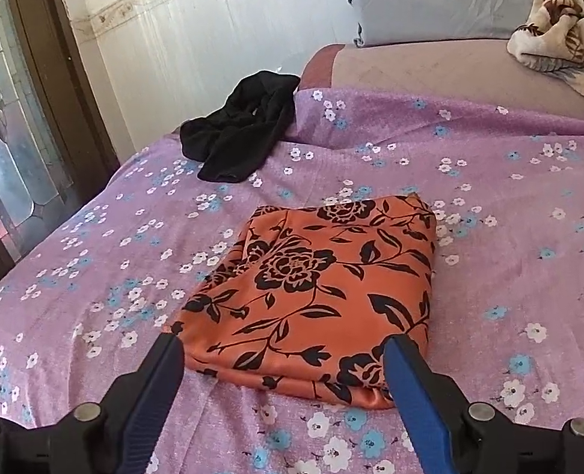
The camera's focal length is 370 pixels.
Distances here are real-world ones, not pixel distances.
Now find how far pixel column 0, row 224 is from pixel column 142, row 122. A rough figure will do.
0.68 m
From the camera, how far is pixel column 53, row 260? A rough figure will do.
0.63 m
In this image, which is closer: pixel column 394, row 124 or pixel column 0, row 224?
pixel column 394, row 124
Nearer to camera: pixel column 142, row 122, or pixel column 71, row 90?
pixel column 71, row 90
